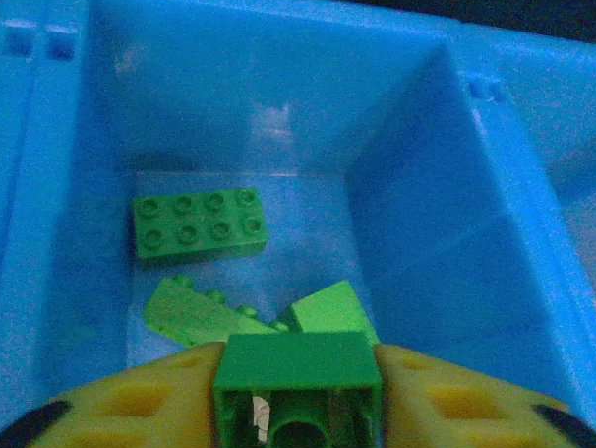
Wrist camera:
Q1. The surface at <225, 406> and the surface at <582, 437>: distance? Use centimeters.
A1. around 6.0 cm

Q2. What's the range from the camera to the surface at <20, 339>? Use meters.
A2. around 0.076 m

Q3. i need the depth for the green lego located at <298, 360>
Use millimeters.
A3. around 79 mm

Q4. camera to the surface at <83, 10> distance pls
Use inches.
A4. around 4.5 in

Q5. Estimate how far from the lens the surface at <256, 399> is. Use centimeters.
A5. around 8.7 cm

